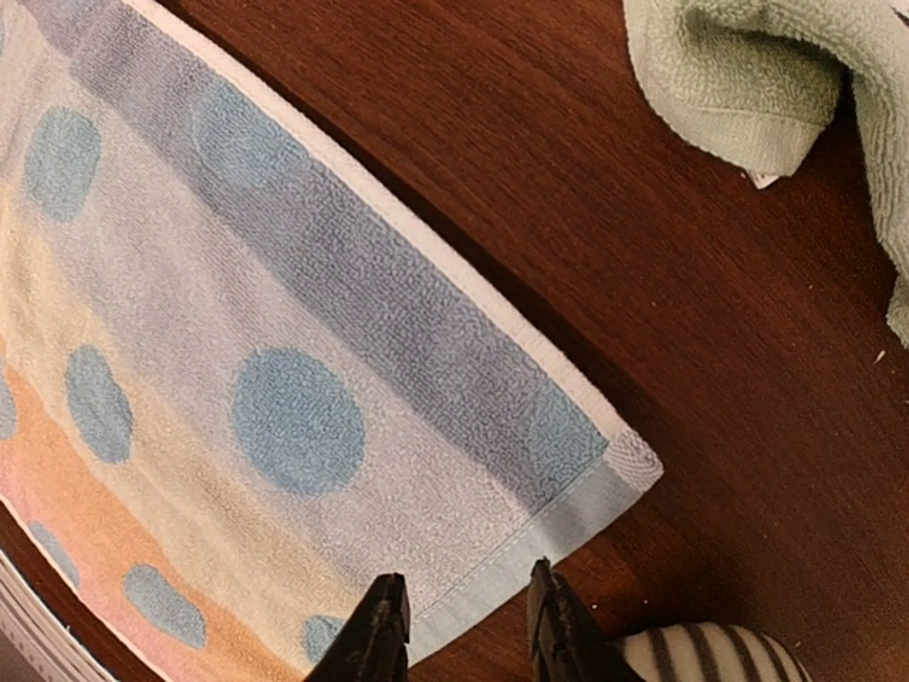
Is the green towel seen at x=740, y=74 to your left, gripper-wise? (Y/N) N.
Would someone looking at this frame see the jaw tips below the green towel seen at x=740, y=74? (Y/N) Y.
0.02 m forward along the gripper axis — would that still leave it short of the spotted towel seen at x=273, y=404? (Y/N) Y.
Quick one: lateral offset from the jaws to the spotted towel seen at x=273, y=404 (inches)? Left by 2.3 in.
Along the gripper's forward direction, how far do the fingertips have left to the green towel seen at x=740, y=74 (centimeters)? ~3.2 cm.
